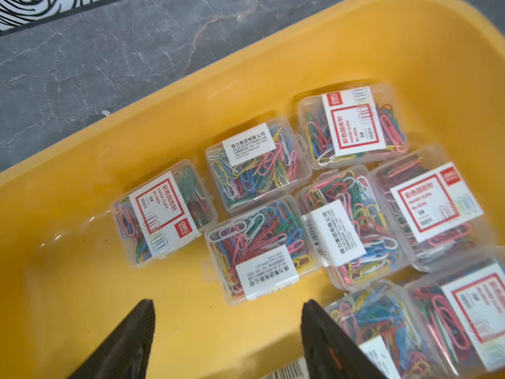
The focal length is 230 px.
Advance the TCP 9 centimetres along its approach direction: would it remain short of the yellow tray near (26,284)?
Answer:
no
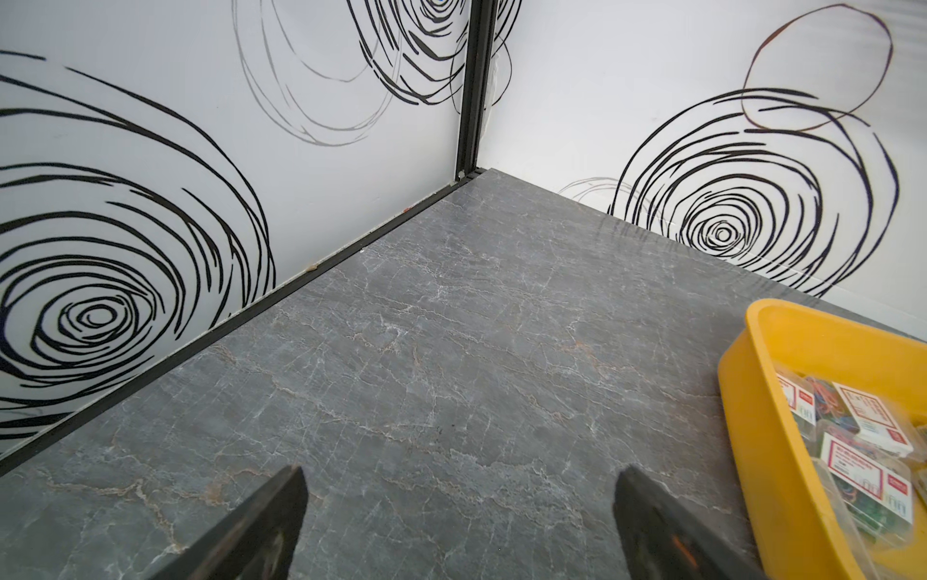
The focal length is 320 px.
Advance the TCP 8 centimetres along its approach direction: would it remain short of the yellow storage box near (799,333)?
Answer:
yes
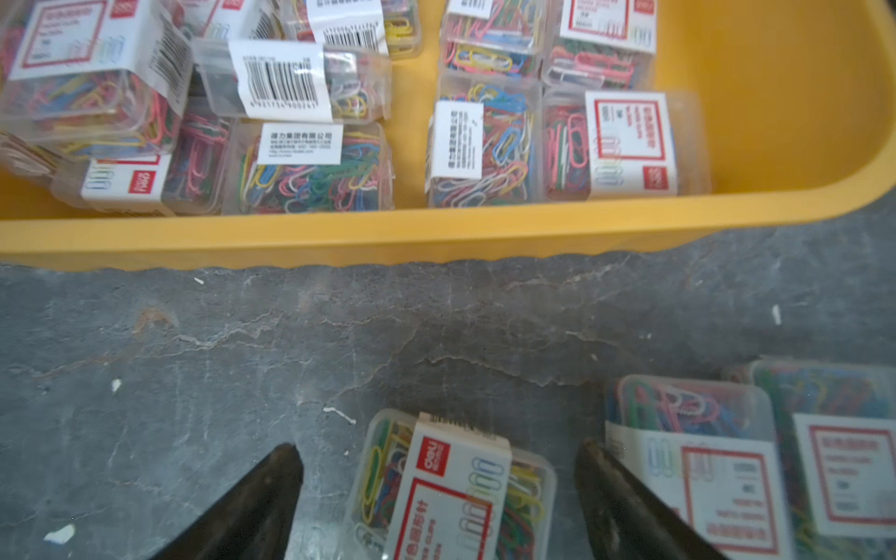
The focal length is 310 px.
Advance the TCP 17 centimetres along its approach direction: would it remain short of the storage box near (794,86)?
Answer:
no
